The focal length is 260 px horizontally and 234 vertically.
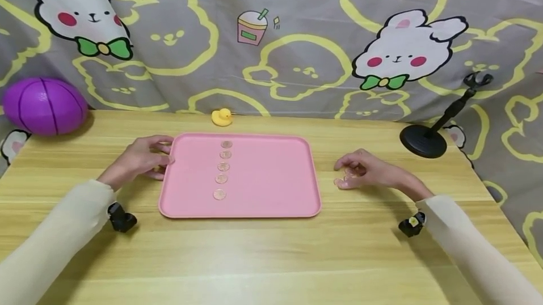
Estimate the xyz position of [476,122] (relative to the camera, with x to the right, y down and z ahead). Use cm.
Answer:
(49.5, -8.1, 63.8)

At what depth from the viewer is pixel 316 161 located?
598mm

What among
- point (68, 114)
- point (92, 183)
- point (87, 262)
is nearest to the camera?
point (92, 183)

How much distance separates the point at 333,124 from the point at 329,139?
0.236 feet

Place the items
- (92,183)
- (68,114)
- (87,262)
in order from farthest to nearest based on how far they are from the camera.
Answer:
(68,114)
(87,262)
(92,183)

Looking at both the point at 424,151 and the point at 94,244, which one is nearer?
the point at 94,244

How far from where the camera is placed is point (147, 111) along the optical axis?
2.085ft

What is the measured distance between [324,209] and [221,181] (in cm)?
21.5

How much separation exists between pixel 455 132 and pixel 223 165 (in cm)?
60.8

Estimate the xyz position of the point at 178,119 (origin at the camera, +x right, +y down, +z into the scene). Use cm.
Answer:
(-22.3, -8.8, 63.4)

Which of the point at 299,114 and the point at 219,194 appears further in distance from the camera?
the point at 299,114

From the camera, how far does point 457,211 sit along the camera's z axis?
0.398m

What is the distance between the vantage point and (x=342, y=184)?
22.04 inches

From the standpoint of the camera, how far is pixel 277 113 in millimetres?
674

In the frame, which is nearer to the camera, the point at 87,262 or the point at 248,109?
the point at 87,262

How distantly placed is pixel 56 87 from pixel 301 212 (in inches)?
20.64

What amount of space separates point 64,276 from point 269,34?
0.555 metres

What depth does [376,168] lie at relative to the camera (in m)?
0.513

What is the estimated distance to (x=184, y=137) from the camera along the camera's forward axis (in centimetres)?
59.1

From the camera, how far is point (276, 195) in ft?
1.722

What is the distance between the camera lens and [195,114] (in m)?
0.651

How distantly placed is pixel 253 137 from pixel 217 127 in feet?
0.304

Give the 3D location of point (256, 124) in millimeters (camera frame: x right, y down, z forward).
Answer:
(-39, -78, 658)
